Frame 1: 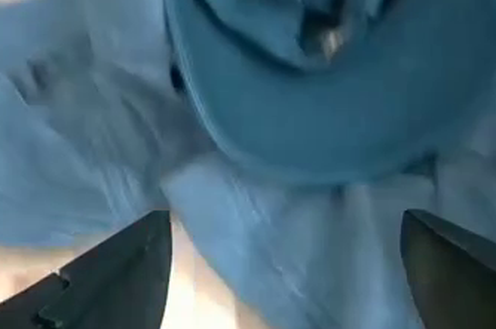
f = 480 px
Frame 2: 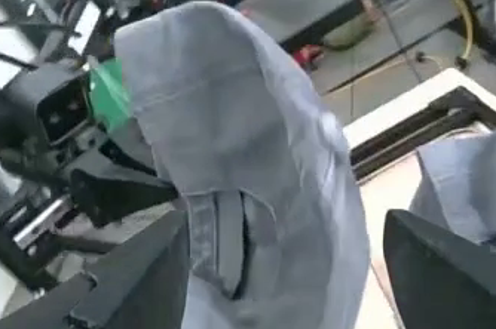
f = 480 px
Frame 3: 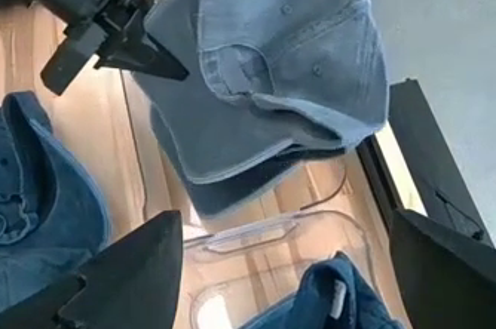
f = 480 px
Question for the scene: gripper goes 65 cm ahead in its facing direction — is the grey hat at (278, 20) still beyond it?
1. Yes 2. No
2
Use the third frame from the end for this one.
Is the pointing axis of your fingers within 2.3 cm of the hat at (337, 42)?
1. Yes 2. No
2
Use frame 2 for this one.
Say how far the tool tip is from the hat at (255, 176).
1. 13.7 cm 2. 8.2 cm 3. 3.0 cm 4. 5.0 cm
1
